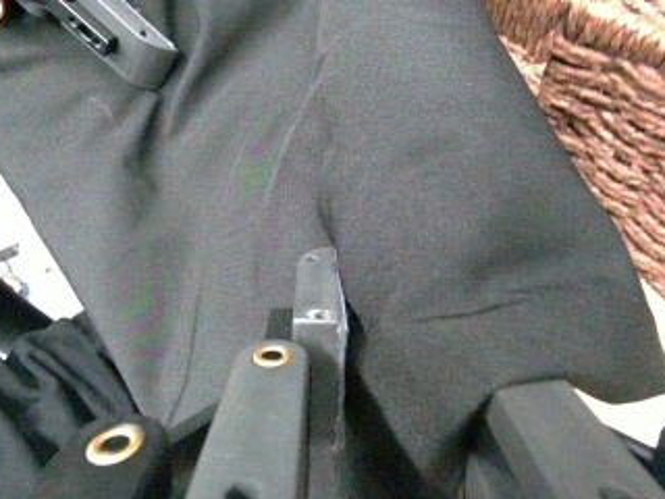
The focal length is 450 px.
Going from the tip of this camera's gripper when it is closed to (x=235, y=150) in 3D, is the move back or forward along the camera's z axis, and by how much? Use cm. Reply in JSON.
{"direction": "forward", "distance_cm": 4.4}

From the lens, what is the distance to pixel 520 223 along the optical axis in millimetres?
78

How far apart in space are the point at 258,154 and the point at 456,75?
0.073 meters

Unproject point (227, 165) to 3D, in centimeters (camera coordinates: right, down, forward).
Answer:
(-3.7, -2.9, 15.7)

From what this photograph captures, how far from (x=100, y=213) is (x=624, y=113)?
0.647ft

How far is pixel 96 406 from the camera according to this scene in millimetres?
325

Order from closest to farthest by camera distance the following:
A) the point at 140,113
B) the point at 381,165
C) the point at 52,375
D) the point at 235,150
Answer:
the point at 381,165
the point at 235,150
the point at 140,113
the point at 52,375

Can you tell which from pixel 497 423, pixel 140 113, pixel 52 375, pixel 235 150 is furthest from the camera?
pixel 52 375

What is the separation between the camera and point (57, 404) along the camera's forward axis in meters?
0.318

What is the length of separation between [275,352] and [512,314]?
3.8 cm

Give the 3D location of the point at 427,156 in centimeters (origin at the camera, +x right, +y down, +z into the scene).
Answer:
(1.7, -1.7, 8.4)

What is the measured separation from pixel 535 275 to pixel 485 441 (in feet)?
0.093

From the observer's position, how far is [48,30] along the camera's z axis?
0.191m

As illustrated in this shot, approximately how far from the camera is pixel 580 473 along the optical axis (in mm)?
51

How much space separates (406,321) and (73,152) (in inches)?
6.79

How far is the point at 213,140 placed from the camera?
164 mm

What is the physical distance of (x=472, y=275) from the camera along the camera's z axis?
0.075 m

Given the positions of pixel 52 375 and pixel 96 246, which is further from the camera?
pixel 52 375

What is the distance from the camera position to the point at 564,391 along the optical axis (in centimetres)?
6.3

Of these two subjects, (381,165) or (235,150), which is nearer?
(381,165)

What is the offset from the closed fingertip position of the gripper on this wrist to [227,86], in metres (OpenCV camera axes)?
(-0.045, -0.068, 0.055)

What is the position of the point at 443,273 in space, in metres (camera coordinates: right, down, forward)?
(0.018, 0.004, 0.076)

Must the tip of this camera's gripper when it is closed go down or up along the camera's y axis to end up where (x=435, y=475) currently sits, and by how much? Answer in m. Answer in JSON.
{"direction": "down", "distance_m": 0.028}

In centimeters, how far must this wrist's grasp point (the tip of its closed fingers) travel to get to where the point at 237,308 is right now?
3.3

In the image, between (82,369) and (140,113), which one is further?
(82,369)

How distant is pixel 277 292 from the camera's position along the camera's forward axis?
0.107 metres
